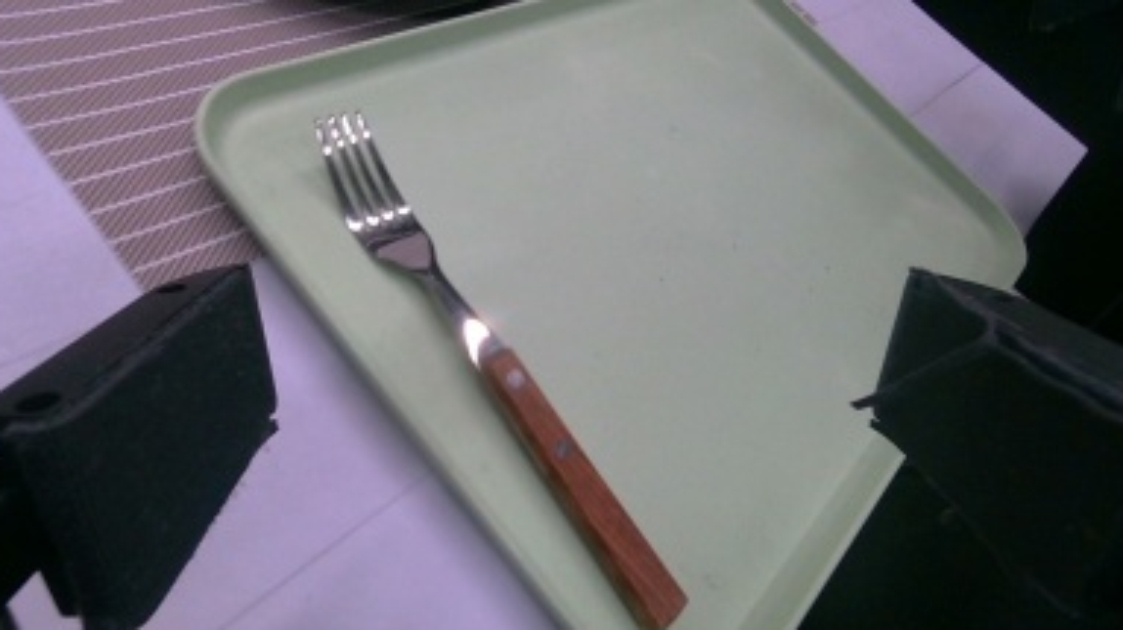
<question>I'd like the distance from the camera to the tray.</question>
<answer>About 30.0 cm</answer>
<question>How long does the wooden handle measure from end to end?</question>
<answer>About 10.0 cm</answer>
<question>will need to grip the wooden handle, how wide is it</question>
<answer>About 1.6 cm</answer>
